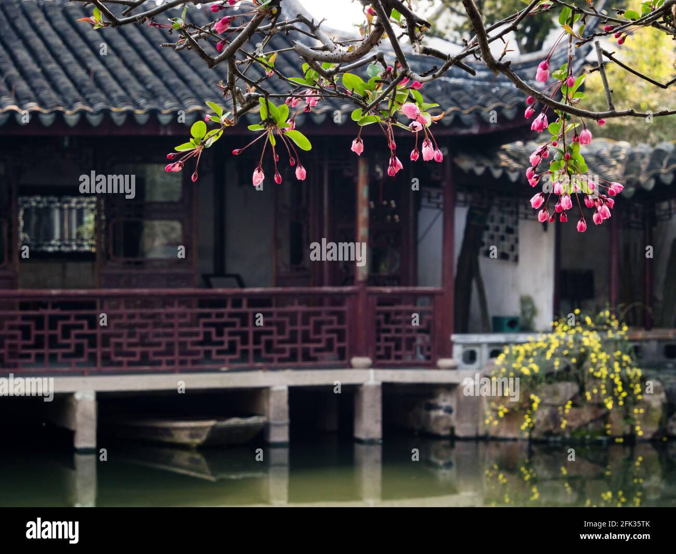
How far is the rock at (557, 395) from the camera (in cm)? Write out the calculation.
Edge pixels: (536, 395), (578, 390)
Physical size ≈ 38.5 cm
Size in pixels = √((578 - 536)² + (395 - 390)²) = 42 px
Focal length ≈ 2150 px
Distance from the camera = focal length × physical size / size in pixels = 2150 × 38.5 / 42 = 1970.8 cm
